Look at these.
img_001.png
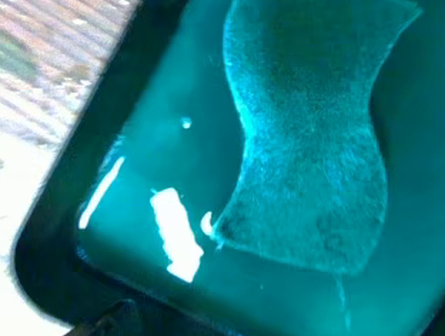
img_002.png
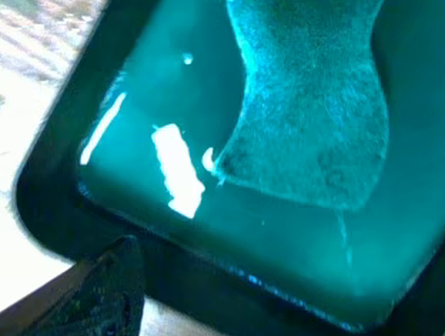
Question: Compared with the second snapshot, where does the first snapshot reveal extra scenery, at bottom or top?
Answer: top

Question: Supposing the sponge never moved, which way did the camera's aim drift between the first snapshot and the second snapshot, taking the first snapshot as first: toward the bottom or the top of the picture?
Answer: the bottom

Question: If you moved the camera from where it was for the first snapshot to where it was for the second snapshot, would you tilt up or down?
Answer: down

